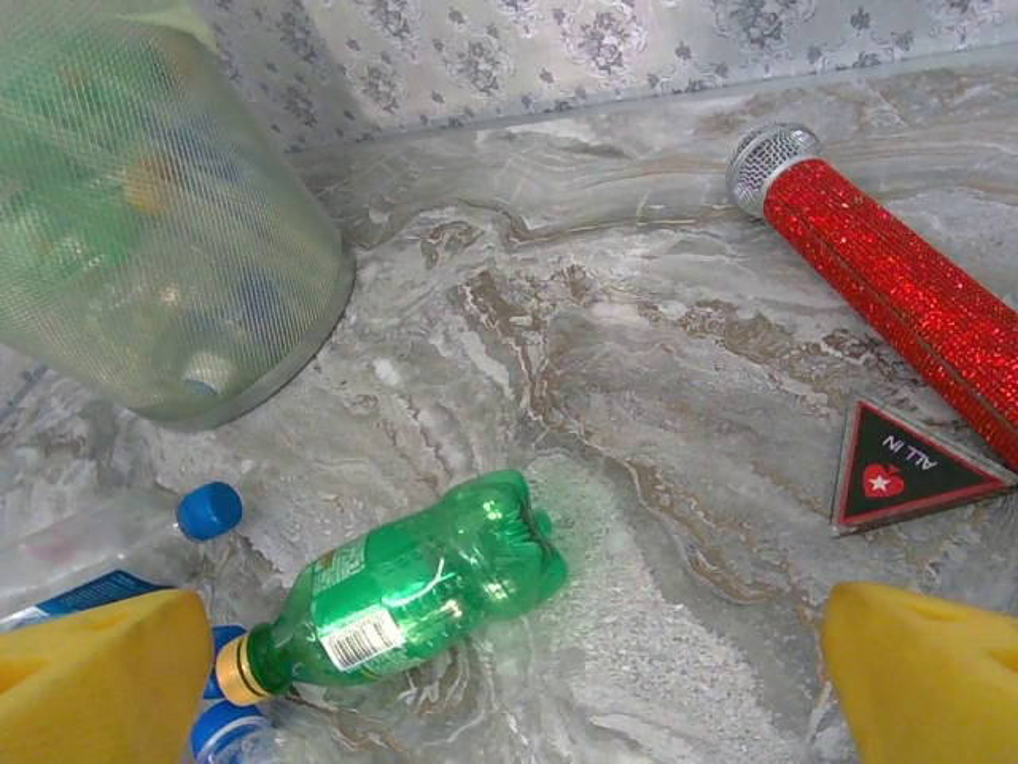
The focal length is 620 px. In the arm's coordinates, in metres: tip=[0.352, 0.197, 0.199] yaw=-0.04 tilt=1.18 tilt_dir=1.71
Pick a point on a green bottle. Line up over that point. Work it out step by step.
Green bottle: pixel (398, 596)
Where the gripper would land: below the picture
Gap right in the picture ≈ -0.102 m
Gap up in the picture ≈ 0.061 m
Picture right, in the arm's axes = (cos(yaw), sin(yaw)) = (cos(-0.04), sin(-0.04)) = (0.999, -0.040)
Picture up, in the arm's axes = (-sin(yaw), cos(yaw)) = (0.040, 0.999)
Move = gap right · picture right + gap up · picture up = -0.102 · (0.999, -0.040) + 0.061 · (0.040, 0.999) = (-0.099, 0.065) m
Target = tip + move = (0.352, 0.197) + (-0.099, 0.065) = (0.253, 0.262) m
Length of the move = √((-0.099)² + 0.065²) = 0.118 m
Lined up already (within 0.02 m)? 0.118 ≥ 0.02, so no
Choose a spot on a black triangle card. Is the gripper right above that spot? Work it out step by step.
Black triangle card: pixel (902, 473)
Where the gripper would land: below the picture
Gap right in the picture ≈ 0.095 m
Gap up in the picture ≈ 0.095 m
Picture right, in the arm's axes = (cos(yaw), sin(yaw)) = (cos(-0.04), sin(-0.04)) = (0.999, -0.040)
Picture up, in the arm's axes = (-sin(yaw), cos(yaw)) = (0.040, 0.999)
Move = gap right · picture right + gap up · picture up = 0.095 · (0.999, -0.040) + 0.095 · (0.040, 0.999) = (0.099, 0.091) m
Target = tip + move = (0.352, 0.197) + (0.099, 0.091) = (0.451, 0.288) m
Length of the move = √(0.099² + 0.091²) = 0.134 m
Lined up (within 0.02 m)? 0.134 ≥ 0.02, so no
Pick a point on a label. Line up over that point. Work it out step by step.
Label: pixel (115, 588)
Where the gripper would land: below the picture
Gap right in the picture ≈ -0.301 m
Gap up in the picture ≈ 0.103 m
Picture right, in the arm's axes = (cos(yaw), sin(yaw)) = (cos(-0.04), sin(-0.04)) = (0.999, -0.040)
Picture up, in the arm's axes = (-sin(yaw), cos(yaw)) = (0.040, 0.999)
Move = gap right · picture right + gap up · picture up = -0.301 · (0.999, -0.040) + 0.103 · (0.040, 0.999) = (-0.297, 0.115) m
Target = tip + move = (0.352, 0.197) + (-0.297, 0.115) = (0.055, 0.312) m
Length of the move = √((-0.297)² + 0.115²) = 0.318 m
Lined up already (within 0.02 m)? 0.318 ≥ 0.02, so no
